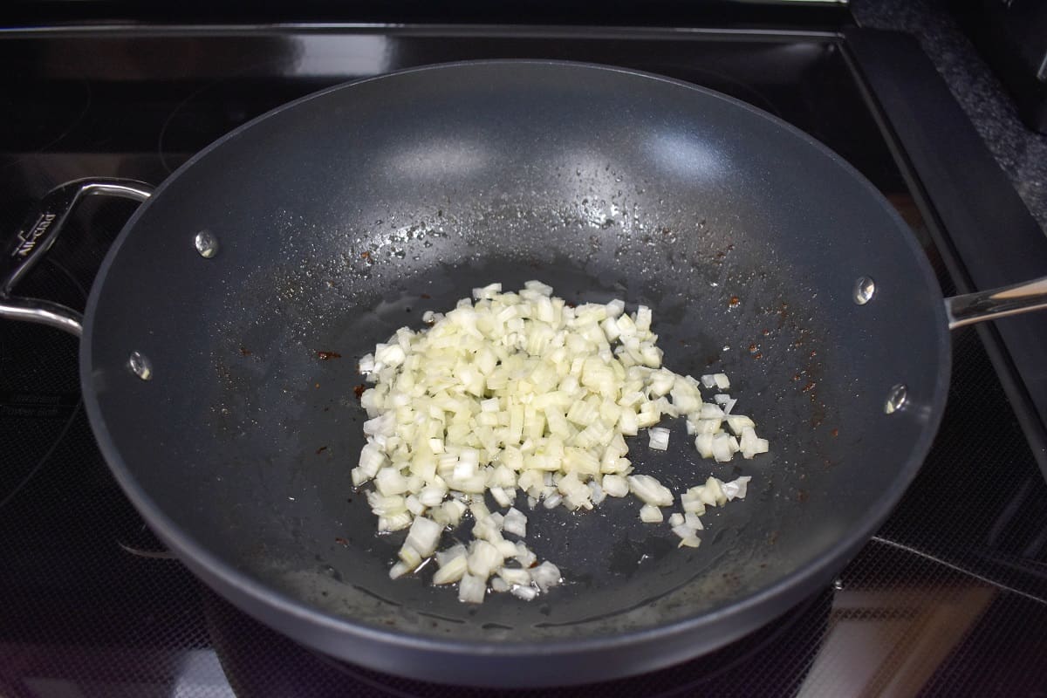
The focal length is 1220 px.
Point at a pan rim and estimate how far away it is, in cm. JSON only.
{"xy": [695, 624], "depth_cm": 44.3}
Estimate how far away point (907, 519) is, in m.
0.56
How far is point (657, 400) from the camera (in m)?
0.61
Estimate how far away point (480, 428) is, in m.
0.59
